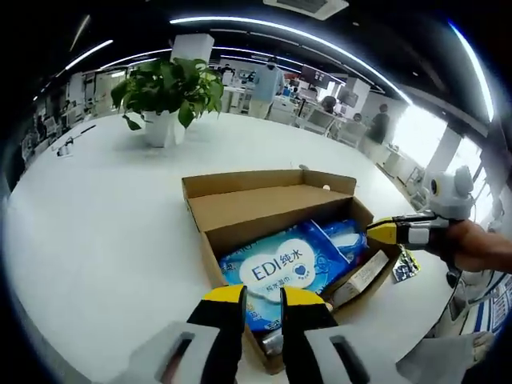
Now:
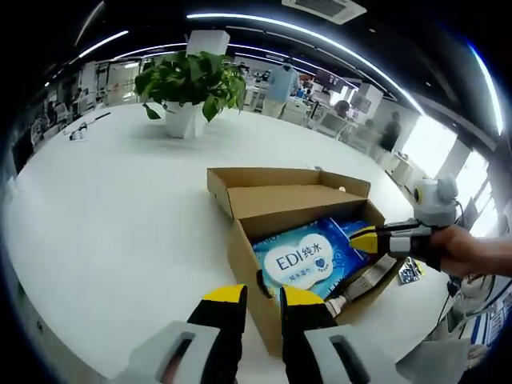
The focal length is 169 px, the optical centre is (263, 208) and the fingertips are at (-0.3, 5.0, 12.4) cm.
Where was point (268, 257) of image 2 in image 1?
[243, 267]
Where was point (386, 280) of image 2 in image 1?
[377, 281]
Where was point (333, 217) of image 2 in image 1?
[314, 219]
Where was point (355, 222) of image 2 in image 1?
[342, 222]
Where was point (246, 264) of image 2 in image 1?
[215, 278]
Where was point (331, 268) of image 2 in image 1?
[313, 275]
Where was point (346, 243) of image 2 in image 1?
[330, 247]
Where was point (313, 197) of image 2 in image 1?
[293, 199]
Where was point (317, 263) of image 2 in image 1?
[296, 271]
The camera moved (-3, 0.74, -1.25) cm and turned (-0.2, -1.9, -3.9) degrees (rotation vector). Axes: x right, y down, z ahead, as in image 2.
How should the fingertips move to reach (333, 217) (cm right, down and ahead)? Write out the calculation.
In image 1: (314, 219)
Lens distortion: too large to triangulate
Estimated depth ≈ 28.6 cm
Right of the camera ≈ 12.5 cm
Down from the camera ≈ 1.6 cm
From the fingertips = (right, down, depth) − fingertips = (12.5, 1.6, 28.6) − (-0.3, 5.0, 12.4) = (12.8, -3.4, 16.2) cm
Between the fingers? no
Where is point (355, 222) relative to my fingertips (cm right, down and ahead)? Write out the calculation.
In image 1: (342, 222)
Lens distortion: too large to triangulate
Estimated depth ≈ 31.2 cm
Right of the camera ≈ 19.0 cm
Down from the camera ≈ 3.0 cm
From the fingertips = (right, down, depth) − fingertips = (19.0, 3.0, 31.2) − (-0.3, 5.0, 12.4) = (19.3, -2.0, 18.8) cm
Between the fingers? no
